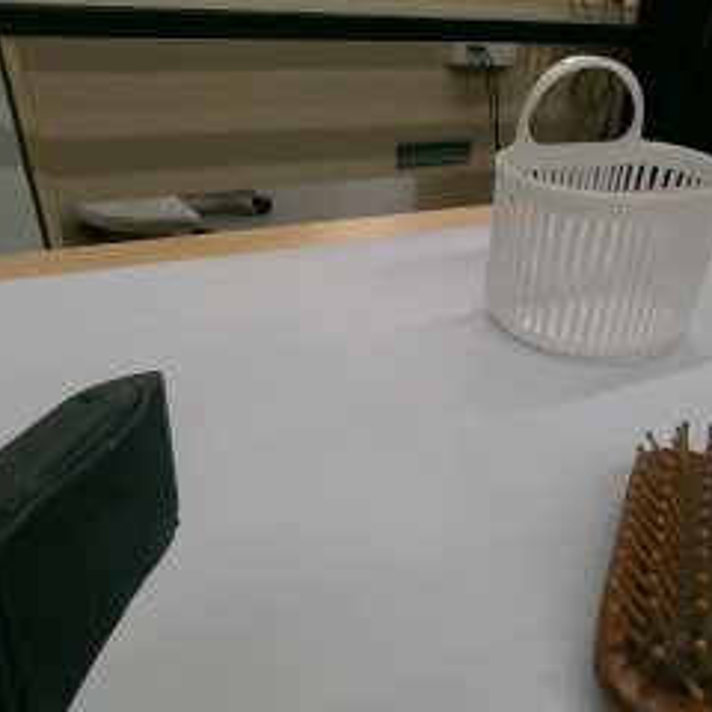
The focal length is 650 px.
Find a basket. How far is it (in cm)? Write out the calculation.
Pixel: (603, 253)
Opposite edges: (496, 174), (710, 253)
Apparent size = sqrt((710 - 496)^2 + (253 - 174)^2) = 228 px
Actual size ≈ 11.9 cm
Distance from the camera = focal length * actual size / apparent size = 650 * 11.9 / 228 = 33.9 cm
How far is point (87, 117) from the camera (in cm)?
125.2
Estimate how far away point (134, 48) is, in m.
1.221
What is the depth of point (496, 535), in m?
0.239
